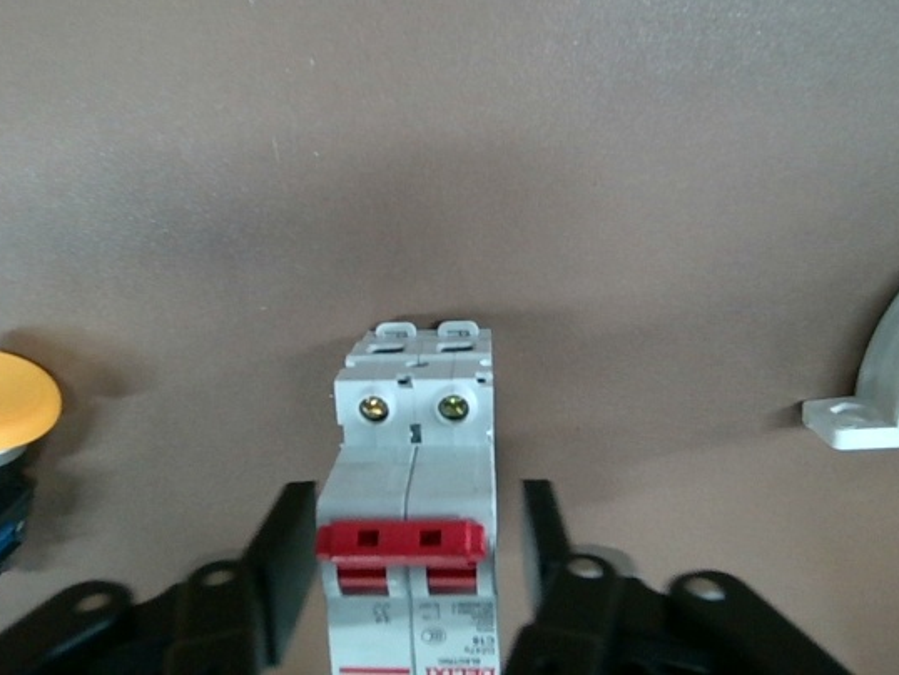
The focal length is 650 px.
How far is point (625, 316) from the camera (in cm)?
18.1
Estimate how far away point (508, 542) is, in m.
0.20
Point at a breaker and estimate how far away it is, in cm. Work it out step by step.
Position in the image: (415, 490)
Endpoints: (317, 499), (496, 497)
Size in pixels = sqrt((496 - 317)**2 + (499 - 497)**2) = 179 px
Physical size ~ 3.6 cm
Depth = focal length * physical size / size in pixels = 650 * 3.6 / 179 = 13.1 cm
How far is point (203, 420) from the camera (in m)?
0.19
